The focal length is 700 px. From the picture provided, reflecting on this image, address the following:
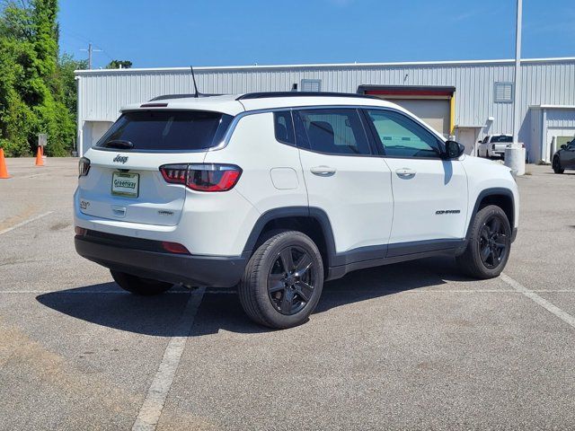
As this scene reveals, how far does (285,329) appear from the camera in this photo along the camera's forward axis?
554 cm

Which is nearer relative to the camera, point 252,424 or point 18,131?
point 252,424

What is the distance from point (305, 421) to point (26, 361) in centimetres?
210

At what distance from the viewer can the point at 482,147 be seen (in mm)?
39281

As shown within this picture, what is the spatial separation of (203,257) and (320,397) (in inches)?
56.3

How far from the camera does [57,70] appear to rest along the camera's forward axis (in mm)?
52188

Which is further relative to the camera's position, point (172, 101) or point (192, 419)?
point (172, 101)

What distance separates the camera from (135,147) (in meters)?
5.49

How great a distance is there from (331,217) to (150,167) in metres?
1.52

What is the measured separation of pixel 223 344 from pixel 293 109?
197cm

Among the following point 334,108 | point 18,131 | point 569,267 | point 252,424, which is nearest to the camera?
point 252,424

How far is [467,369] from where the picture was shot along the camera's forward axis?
4.62 metres

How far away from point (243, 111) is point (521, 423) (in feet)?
9.72

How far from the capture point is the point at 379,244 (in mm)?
6145

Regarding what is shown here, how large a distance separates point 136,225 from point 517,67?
22.8m

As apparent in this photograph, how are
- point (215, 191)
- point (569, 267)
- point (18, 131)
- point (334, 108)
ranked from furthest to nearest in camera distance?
point (18, 131) → point (569, 267) → point (334, 108) → point (215, 191)

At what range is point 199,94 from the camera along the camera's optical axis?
6.30 m

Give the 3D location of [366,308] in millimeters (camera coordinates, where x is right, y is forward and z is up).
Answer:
(702, 6215, -830)

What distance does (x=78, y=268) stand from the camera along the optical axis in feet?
26.3

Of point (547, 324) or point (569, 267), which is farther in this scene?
point (569, 267)

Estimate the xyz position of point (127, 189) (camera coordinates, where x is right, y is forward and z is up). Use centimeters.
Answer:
(-124, 539, 20)

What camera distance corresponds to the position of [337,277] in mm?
5887

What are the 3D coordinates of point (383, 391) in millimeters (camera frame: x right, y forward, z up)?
(580, 4223, -1071)
